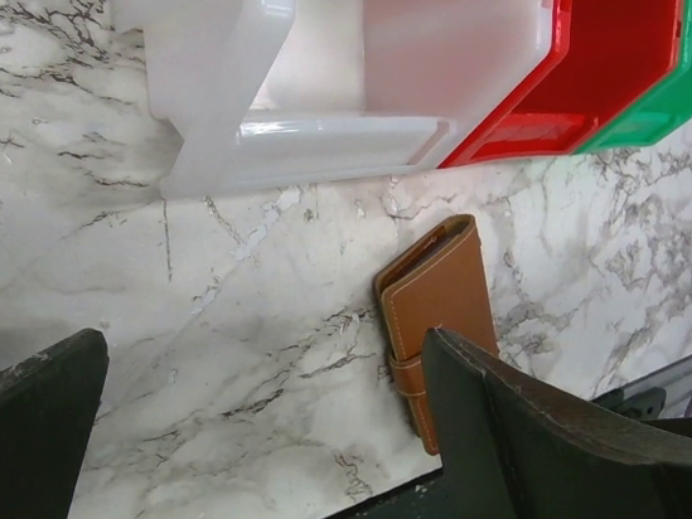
1. How much extra distance from the camera does point <125, 101> have compared with point <193, 97>?
About 3.1 cm
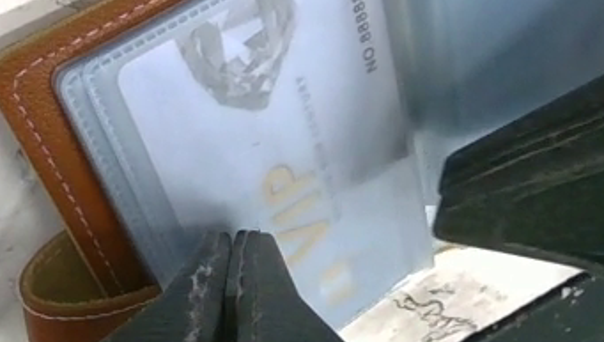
2. How much extra distance from the camera does point <452, 307> have compared with point <546, 112>?
About 8.4 cm
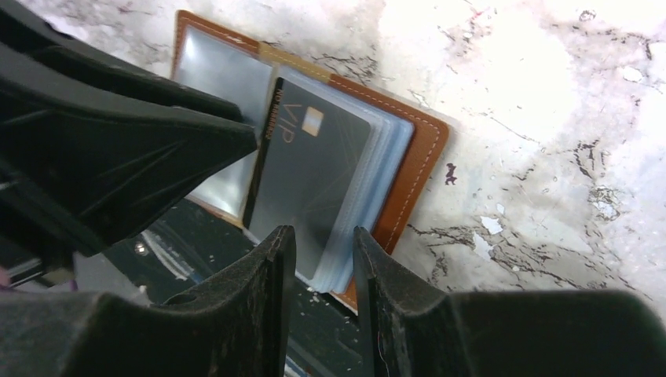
3. How much extra distance from the camera does point <376, 19> have compared with point <283, 259>?
About 2.7 cm
